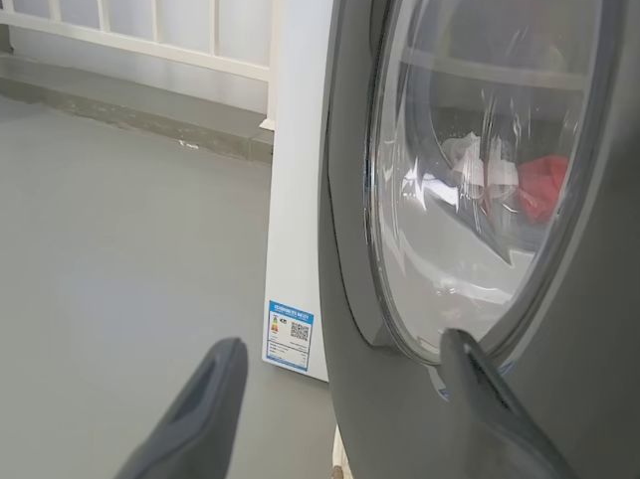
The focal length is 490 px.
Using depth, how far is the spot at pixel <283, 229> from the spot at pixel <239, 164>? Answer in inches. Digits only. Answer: 30.4
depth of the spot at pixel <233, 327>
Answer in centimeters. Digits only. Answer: 75.7
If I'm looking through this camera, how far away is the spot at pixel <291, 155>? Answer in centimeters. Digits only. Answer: 52.0
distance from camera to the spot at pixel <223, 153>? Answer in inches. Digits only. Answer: 51.8
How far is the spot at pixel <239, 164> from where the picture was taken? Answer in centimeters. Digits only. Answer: 129.7
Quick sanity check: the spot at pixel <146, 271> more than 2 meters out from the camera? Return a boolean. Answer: false
